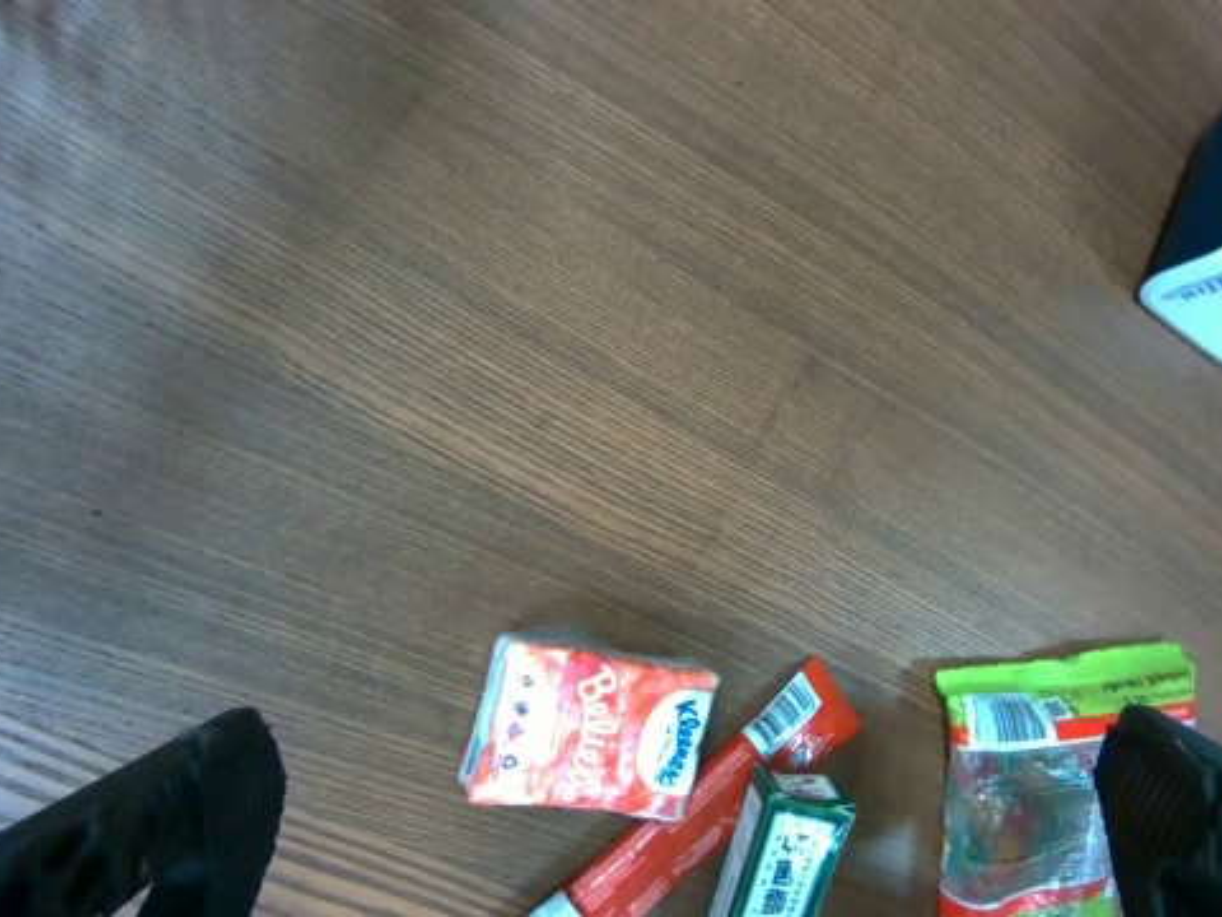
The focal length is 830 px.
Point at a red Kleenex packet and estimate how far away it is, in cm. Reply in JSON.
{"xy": [594, 714], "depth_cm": 26.0}
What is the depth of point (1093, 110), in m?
0.37
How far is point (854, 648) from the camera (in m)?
0.33
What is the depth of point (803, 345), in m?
0.32
